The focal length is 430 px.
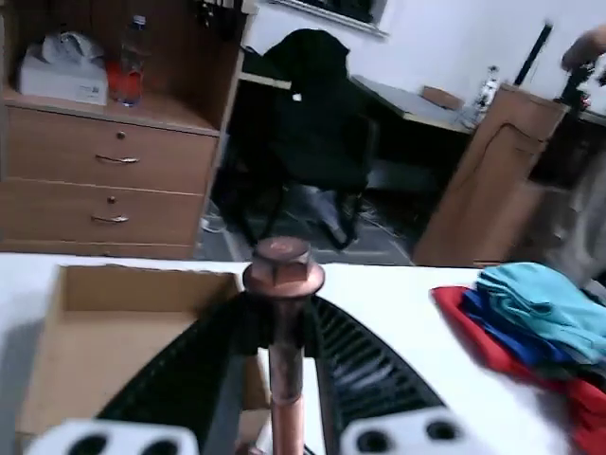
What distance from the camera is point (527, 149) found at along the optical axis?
1765mm

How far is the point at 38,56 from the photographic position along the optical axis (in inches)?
42.03

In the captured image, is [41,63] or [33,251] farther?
[33,251]

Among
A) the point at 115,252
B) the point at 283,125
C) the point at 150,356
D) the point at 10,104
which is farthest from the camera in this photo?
the point at 283,125

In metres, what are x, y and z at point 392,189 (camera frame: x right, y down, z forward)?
(0.578, -0.246, 2.758)

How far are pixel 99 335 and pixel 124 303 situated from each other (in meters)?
0.035

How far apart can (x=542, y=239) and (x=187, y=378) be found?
2347 millimetres

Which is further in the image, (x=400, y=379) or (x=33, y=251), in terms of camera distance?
(x=33, y=251)

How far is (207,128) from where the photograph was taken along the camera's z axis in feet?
3.851

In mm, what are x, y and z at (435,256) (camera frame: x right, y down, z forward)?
(679, 150, 2201)

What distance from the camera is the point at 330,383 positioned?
0.091 m

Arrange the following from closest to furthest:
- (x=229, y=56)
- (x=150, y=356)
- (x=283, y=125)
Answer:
1. (x=150, y=356)
2. (x=229, y=56)
3. (x=283, y=125)

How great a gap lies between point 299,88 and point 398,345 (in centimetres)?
162.5

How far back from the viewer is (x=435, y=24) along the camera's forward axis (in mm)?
2449

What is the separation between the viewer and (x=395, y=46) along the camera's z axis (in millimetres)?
2449

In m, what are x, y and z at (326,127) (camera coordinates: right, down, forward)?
(0.112, -0.479, 2.055)

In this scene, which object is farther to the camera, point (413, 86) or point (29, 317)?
point (413, 86)

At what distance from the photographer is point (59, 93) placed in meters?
1.035

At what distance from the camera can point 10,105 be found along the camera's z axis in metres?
0.960

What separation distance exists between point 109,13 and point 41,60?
233 mm

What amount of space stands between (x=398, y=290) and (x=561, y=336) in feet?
0.625

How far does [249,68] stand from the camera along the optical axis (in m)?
1.602

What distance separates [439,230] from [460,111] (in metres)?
0.783
